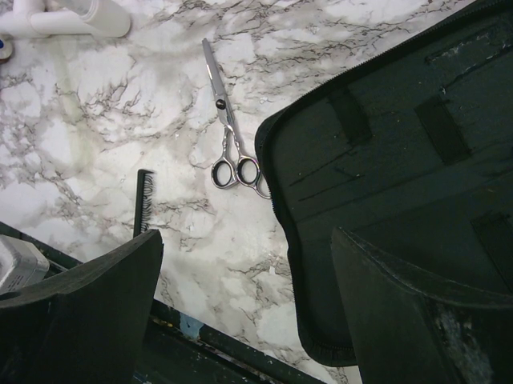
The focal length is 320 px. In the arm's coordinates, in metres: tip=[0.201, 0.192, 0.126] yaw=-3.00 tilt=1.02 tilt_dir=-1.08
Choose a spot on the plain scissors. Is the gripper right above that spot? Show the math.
Plain scissors: at (225, 112)
Where the gripper would land: (318, 226)
Offset right in the image ≈ -0.085 m
Offset up in the image ≈ 0.103 m
Image right, in the arm's axes = (cos(yaw), sin(yaw)) = (cos(-3.00), sin(-3.00)) = (-0.990, -0.141)
Image up, in the arm's axes = (-sin(yaw), cos(yaw)) = (0.141, -0.990)
Move = offset right × image right + offset up × image up = -0.085 × (-0.990, -0.141) + 0.103 × (0.141, -0.990) = (0.099, -0.090) m
Goal = tip + move = (0.201, 0.192) + (0.099, -0.090) = (0.300, 0.102) m
Length of the move = √(0.099² + (-0.090)²) = 0.134 m
Lined up (within 0.02 m)? 0.134 ≥ 0.02, so no
